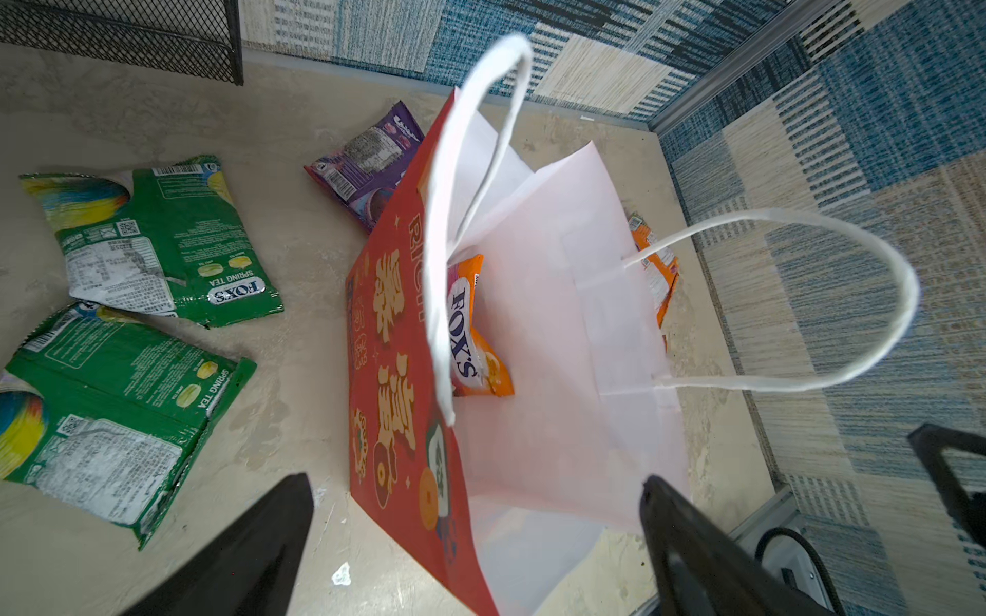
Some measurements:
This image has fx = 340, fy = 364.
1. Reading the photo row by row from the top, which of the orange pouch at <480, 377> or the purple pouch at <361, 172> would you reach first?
the purple pouch
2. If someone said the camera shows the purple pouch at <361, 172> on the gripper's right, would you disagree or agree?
disagree
